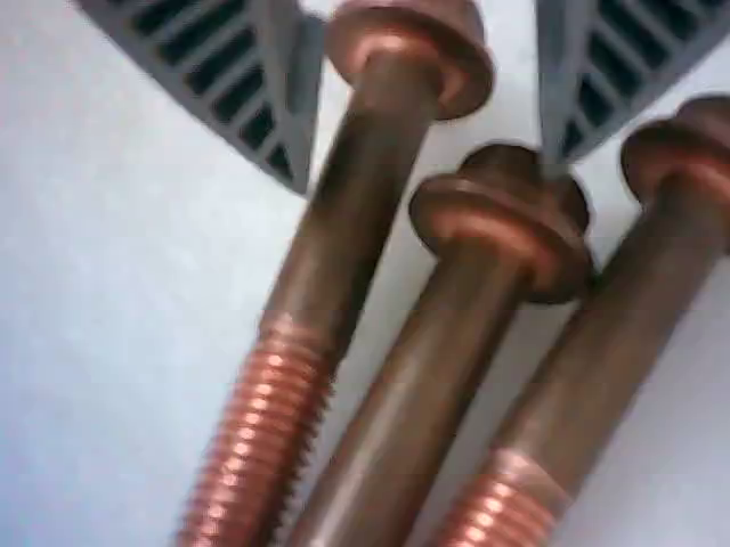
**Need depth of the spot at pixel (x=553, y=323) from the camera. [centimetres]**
14.3 cm.

